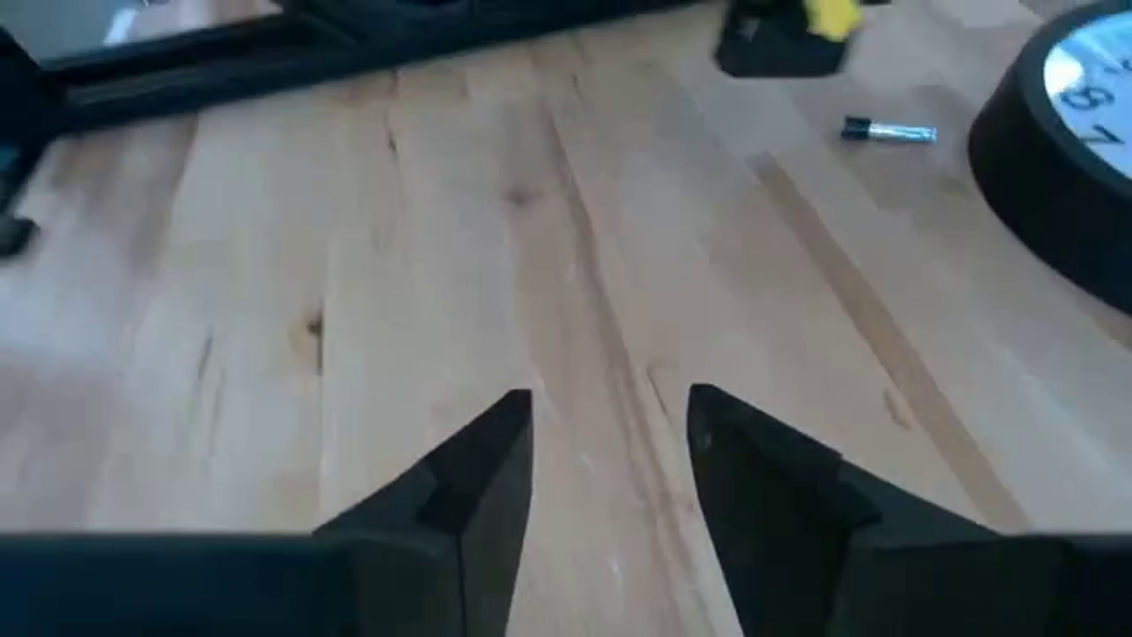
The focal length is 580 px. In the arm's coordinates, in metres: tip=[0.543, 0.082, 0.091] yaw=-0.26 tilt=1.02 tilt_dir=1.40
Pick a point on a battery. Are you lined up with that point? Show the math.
Battery: at (892, 130)
Going straight down, the gripper lands at: (640, 560)
Offset right in the picture ~ 0.145 m
Offset up in the picture ~ 0.206 m
Picture right, in the arm's axes = (cos(yaw), sin(yaw)) = (cos(-0.26), sin(-0.26)) = (0.966, -0.257)
Picture up, in the arm's axes = (-sin(yaw), cos(yaw)) = (0.257, 0.966)
Move = offset right * picture right + offset up * picture up = 0.145 * (0.966, -0.257) + 0.206 * (0.257, 0.966) = (0.193, 0.162) m
Goal = tip + move = (0.543, 0.082) + (0.193, 0.162) = (0.736, 0.244) m
Distance to move = sqrt(0.193**2 + 0.162**2) = 0.252 m
Lined up (within 0.02 m)? 0.252 >= 0.02, so no
